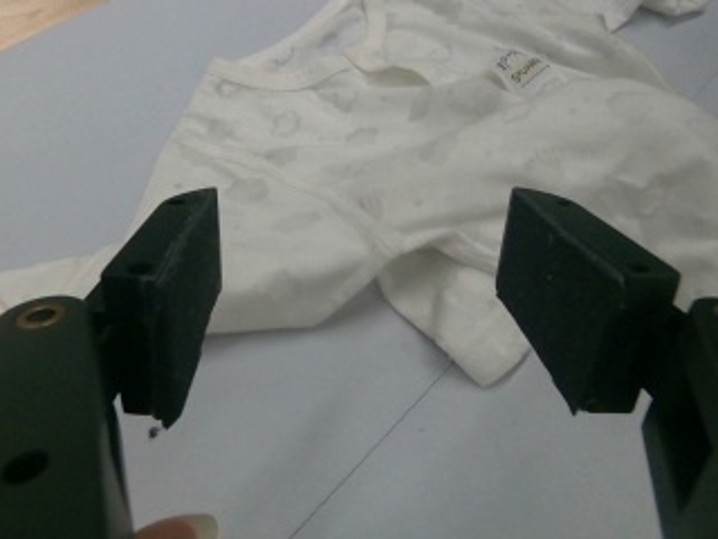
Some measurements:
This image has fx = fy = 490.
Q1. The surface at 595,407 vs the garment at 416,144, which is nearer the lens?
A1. the surface at 595,407

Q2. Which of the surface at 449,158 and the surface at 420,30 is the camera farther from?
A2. the surface at 420,30

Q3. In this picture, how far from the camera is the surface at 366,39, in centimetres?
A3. 29.2 centimeters

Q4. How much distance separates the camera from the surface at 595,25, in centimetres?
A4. 31.2 centimeters

